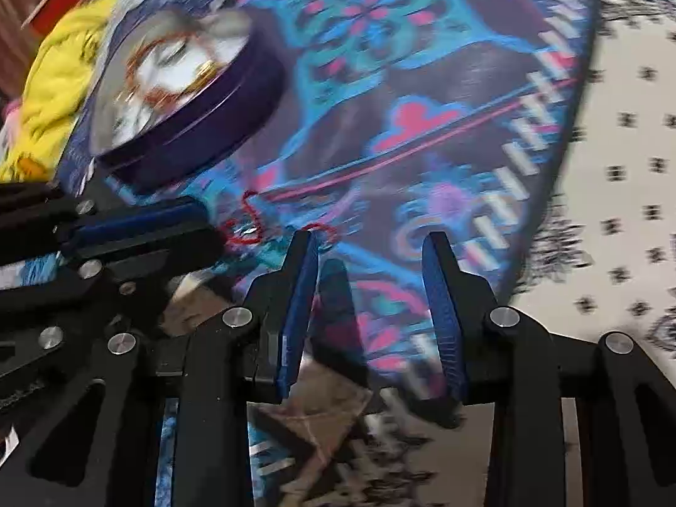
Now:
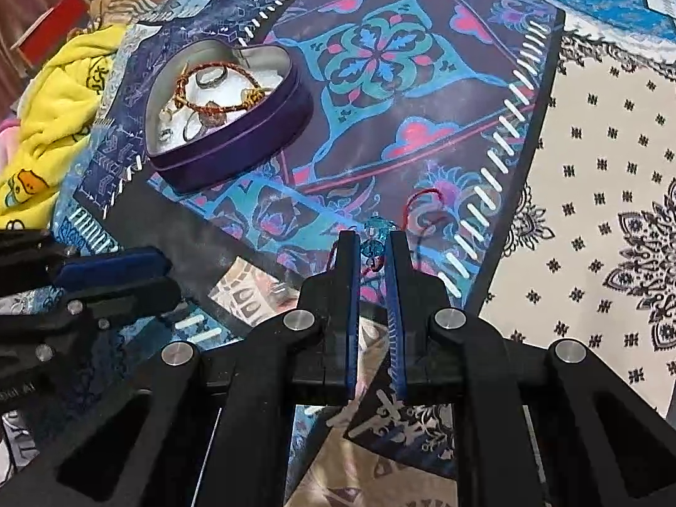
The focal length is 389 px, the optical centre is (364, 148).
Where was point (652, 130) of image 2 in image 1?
out of view
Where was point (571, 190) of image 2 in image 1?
[617, 199]
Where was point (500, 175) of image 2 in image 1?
[524, 177]
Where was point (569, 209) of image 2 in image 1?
[613, 226]
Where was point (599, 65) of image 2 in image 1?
[653, 27]
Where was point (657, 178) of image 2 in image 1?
out of view
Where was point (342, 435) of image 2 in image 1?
[298, 503]
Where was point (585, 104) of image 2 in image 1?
[638, 80]
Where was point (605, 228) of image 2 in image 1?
[655, 254]
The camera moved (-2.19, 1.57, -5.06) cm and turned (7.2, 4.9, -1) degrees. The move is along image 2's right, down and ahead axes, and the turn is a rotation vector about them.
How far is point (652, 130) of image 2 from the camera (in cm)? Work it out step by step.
Match in image 1: out of view, so can't triangulate
Depth ≈ 17.7 cm
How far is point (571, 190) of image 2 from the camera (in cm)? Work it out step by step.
Match in image 1: (617, 199)
Lens distortion: too large to triangulate
Depth ≈ 17.9 cm
